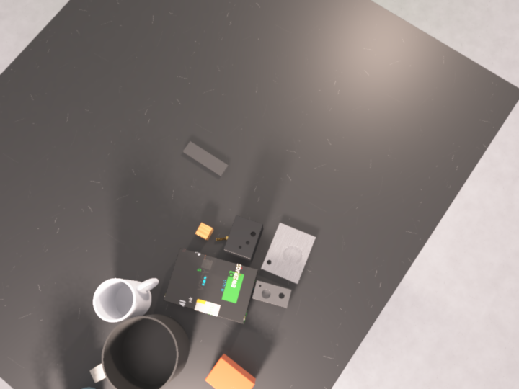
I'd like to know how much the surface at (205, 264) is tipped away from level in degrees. 0
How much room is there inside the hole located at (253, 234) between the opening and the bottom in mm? 16
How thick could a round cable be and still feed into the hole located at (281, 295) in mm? 12
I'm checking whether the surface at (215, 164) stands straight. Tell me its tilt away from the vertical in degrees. 90
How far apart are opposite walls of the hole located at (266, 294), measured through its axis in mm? 18
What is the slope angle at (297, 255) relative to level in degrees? 2
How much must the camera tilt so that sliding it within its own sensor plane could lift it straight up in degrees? 77
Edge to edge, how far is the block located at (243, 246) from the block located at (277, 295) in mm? 42
